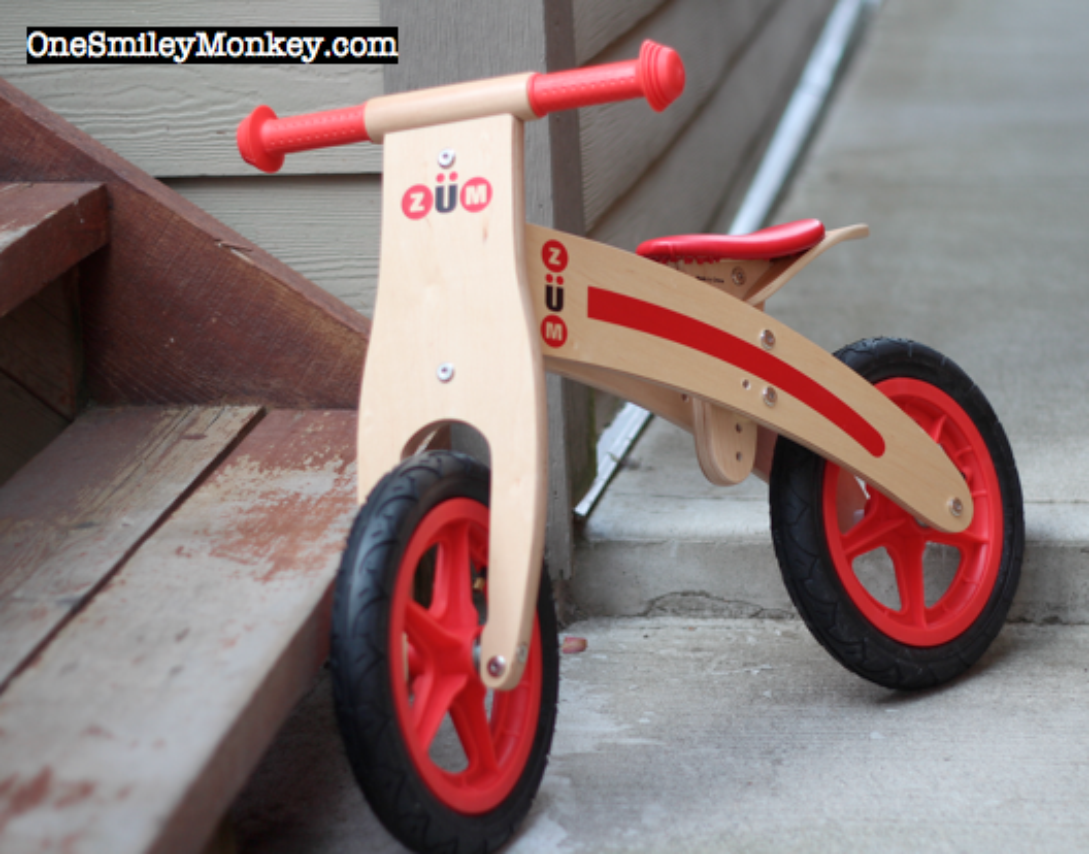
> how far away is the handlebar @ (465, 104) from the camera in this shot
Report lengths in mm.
Close to 1214 mm.
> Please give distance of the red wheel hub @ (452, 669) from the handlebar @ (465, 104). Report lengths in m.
Around 0.41 m, point to point.
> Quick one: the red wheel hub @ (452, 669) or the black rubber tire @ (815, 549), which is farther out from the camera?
The black rubber tire is the more distant one.
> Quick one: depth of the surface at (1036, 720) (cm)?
It's about 142 cm away.
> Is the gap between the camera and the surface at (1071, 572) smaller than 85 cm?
no
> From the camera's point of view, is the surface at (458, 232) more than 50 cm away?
yes
